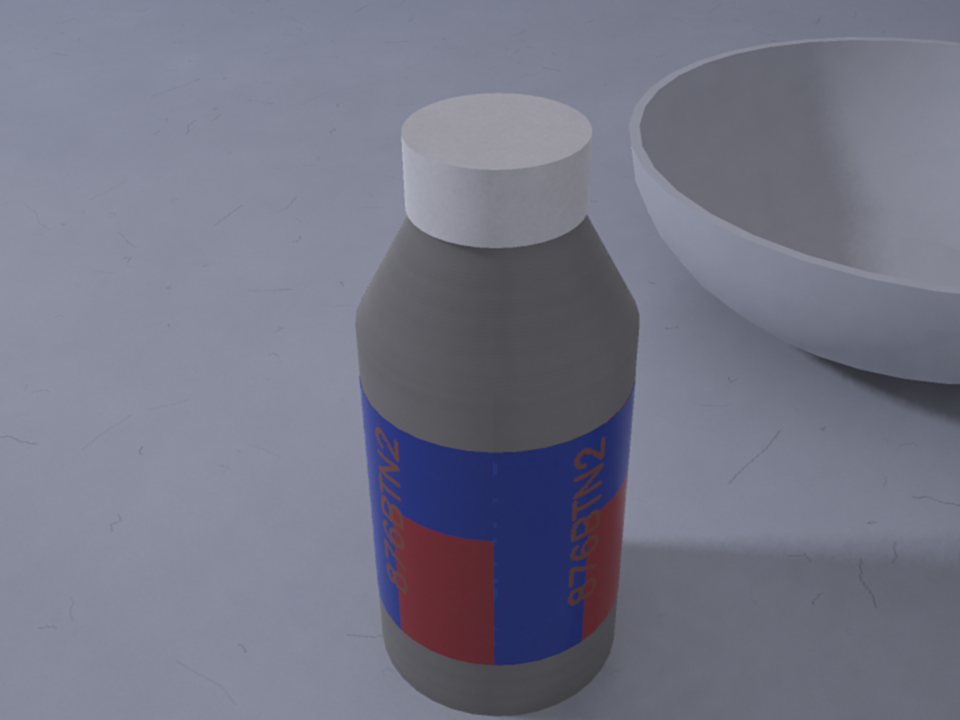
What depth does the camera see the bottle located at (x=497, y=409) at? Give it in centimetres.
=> 17.8
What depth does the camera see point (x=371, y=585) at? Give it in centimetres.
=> 25.0
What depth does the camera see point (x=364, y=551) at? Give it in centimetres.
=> 25.9
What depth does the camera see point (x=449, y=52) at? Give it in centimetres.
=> 53.1
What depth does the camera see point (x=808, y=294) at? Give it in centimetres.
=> 26.6
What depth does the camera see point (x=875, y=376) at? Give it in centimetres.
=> 31.3
